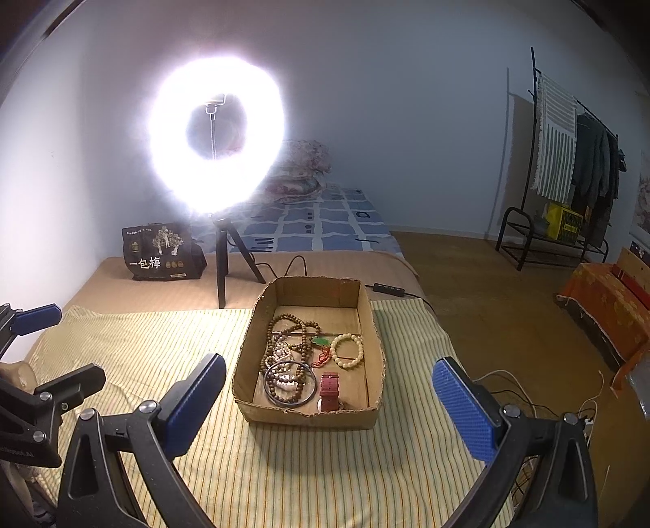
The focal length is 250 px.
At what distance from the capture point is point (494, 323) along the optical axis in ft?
3.069

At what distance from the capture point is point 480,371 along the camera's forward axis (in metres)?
0.719

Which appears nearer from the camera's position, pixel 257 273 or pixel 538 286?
pixel 257 273

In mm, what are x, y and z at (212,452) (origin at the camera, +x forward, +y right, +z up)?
(230, -139, -207)

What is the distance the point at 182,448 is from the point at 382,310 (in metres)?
0.441

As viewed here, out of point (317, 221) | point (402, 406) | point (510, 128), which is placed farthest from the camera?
point (510, 128)

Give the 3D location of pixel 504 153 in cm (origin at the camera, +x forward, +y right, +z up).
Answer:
(141.5, 141.1, 102.8)

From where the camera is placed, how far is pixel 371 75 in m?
1.216

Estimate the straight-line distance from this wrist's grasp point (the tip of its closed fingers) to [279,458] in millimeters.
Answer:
208

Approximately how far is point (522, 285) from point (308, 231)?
1.322 meters

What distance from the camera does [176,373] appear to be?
325mm

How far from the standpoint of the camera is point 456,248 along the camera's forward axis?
1.612 meters

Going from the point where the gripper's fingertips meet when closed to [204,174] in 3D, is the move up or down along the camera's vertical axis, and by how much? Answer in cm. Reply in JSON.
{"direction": "up", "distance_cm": 23.9}

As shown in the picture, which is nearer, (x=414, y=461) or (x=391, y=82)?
(x=414, y=461)

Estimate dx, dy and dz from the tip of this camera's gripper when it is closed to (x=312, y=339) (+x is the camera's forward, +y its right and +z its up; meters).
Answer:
(0.265, -0.024, -0.054)

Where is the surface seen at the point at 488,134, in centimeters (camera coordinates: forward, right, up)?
(136.1, 122.9, 112.8)

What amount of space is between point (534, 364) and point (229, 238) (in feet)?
4.137

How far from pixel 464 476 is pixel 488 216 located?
207.0 cm

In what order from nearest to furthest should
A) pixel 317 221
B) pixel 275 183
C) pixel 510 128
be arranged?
1. pixel 317 221
2. pixel 275 183
3. pixel 510 128

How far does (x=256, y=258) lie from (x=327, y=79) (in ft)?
4.609

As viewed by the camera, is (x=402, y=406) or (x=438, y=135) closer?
(x=402, y=406)

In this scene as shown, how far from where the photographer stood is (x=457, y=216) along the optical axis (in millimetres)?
1745

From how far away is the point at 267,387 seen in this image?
31.6 centimetres

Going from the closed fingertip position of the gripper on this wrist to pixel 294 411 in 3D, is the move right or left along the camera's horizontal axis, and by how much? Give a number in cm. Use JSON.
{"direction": "left", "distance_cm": 3.4}

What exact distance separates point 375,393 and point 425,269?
119.1cm

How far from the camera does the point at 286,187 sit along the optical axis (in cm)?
116.8

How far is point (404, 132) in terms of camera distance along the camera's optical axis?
4.703 ft
